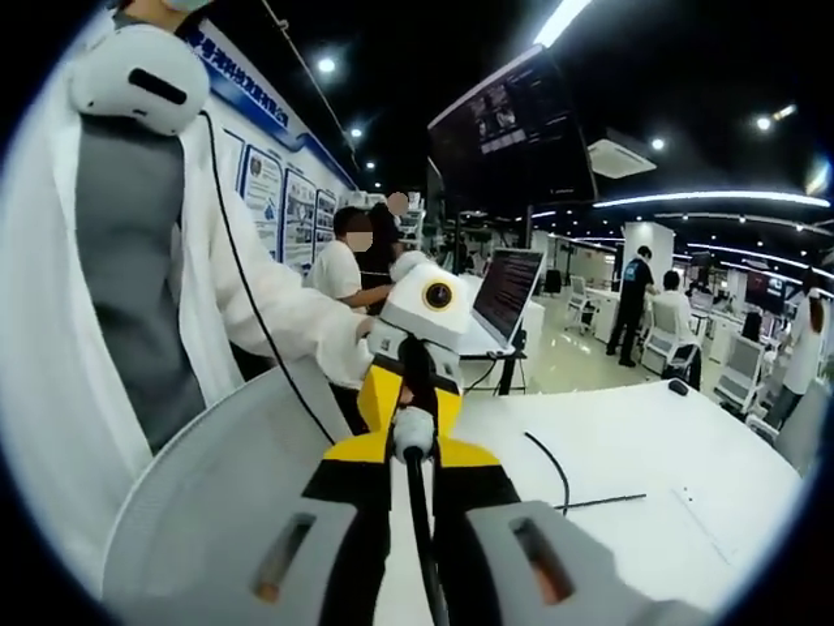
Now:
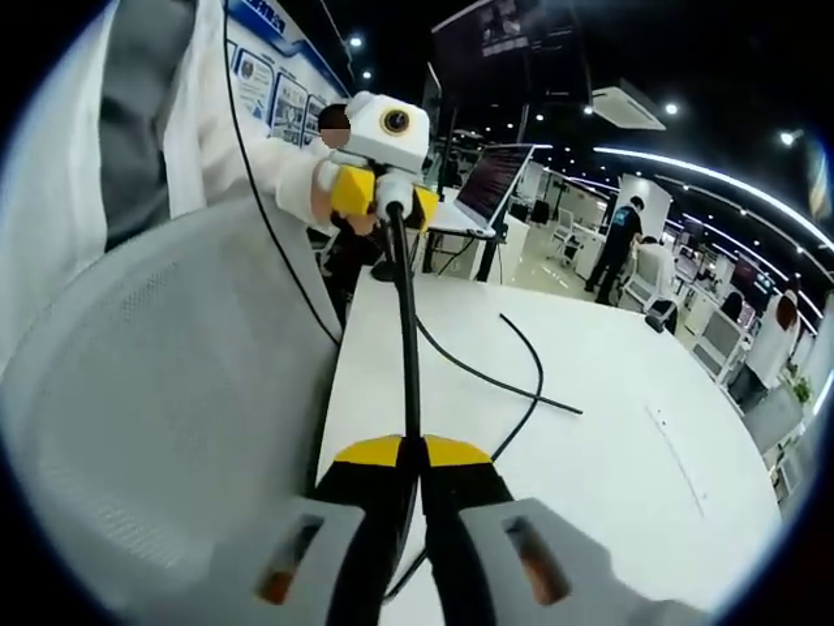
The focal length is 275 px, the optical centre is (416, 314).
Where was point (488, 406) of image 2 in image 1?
hidden
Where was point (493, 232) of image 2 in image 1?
[512, 350]
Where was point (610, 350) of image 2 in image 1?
[635, 438]
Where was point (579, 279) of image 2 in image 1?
[599, 344]
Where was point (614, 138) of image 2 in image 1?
[610, 190]
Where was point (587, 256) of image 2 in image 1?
[604, 319]
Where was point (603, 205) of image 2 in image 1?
[611, 258]
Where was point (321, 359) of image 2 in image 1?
hidden
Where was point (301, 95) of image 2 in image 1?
[310, 191]
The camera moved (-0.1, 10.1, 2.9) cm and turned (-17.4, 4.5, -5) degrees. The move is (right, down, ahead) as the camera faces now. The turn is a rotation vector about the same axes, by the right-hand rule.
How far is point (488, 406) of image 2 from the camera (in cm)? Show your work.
In image 1: hidden, so can't triangulate
Estimated depth ≈ 35.3 cm
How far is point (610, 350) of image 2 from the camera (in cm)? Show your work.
In image 1: (635, 438)
Lens distortion: too large to triangulate
Estimated depth ≈ 54.1 cm
